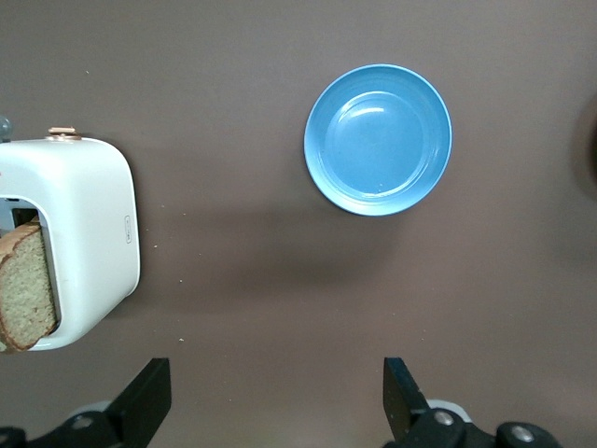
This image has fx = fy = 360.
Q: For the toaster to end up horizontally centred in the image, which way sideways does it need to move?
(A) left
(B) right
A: (B) right
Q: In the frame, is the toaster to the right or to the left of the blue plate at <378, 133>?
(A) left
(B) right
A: (A) left
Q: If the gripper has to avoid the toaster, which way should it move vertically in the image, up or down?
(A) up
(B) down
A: (B) down
